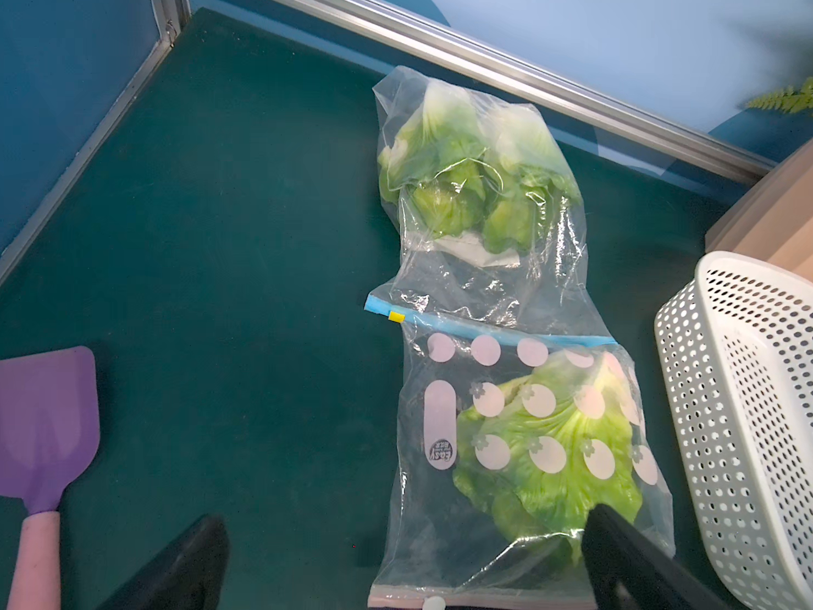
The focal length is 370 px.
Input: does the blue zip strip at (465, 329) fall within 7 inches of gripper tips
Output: no
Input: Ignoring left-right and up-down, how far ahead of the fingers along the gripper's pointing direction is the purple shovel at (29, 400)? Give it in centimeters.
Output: 13.6 centimeters forward.
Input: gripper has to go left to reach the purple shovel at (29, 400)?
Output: yes
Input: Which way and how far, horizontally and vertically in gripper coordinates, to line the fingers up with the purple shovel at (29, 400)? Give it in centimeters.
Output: 25.4 centimeters left and 7.6 centimeters down.
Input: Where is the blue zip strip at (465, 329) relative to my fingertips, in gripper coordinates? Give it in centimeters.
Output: 5.7 centimeters right, 7.7 centimeters down and 22.5 centimeters forward.
